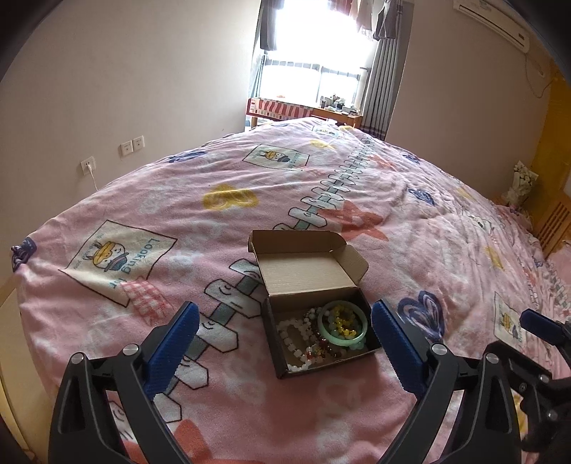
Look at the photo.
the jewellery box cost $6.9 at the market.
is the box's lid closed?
no, the lid is open.

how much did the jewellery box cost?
$6.9

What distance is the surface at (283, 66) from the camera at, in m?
2.189

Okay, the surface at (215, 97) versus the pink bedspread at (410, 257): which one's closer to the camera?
pink bedspread at (410, 257)

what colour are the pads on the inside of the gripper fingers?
the pads are blue.

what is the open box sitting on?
it's sitting on a bed with a patterned cover.

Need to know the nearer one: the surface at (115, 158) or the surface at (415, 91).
surface at (115, 158)

